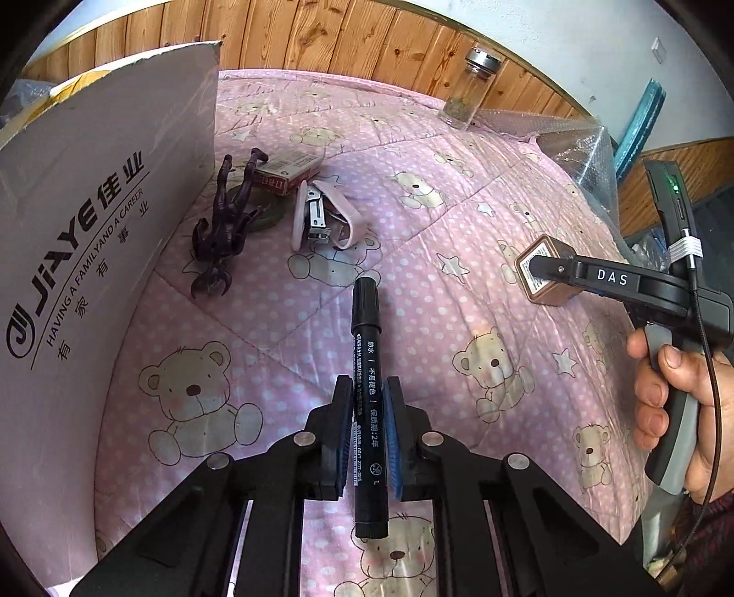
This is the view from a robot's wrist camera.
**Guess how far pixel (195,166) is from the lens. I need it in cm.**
15.3

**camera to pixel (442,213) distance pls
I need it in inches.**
9.8

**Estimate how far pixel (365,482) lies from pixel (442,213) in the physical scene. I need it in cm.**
23.2

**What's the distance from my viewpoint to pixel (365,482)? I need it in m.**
0.096

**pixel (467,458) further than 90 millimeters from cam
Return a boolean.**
False

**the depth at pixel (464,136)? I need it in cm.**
43.3

